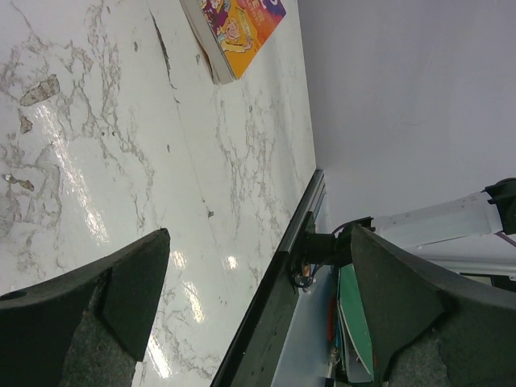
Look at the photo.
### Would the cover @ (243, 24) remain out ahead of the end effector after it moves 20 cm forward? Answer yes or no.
Yes

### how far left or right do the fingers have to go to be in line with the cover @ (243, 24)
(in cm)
1.9 cm to the left

